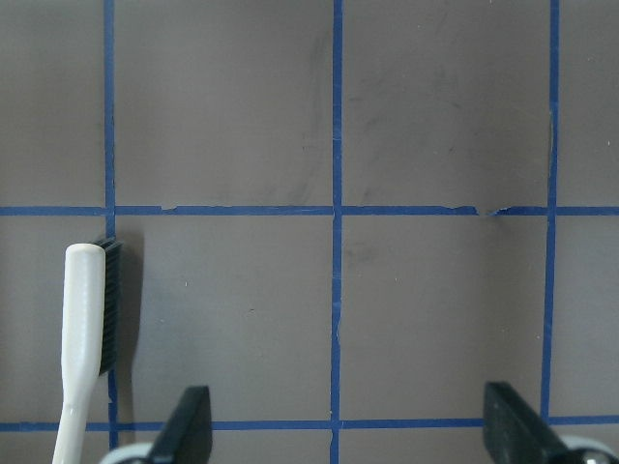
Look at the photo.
Can you tell how far point (219, 439) is from the camera? Answer: about 0.49 metres
the depth at point (427, 270)? Answer: about 0.49 metres
So how far is point (466, 320) from point (275, 204)? Answer: about 0.25 metres
Compute the norm of the vector from point (22, 139) to point (219, 439). Answer: about 0.39 metres
How long would a straight line from point (200, 253) to point (427, 270) be? Answer: about 0.25 metres
At what distance from the camera does point (200, 253) appear? Answer: about 0.48 metres
Find out if point (275, 204) is farther than 0.94 metres from the camera
Reply YES or NO. Answer: NO
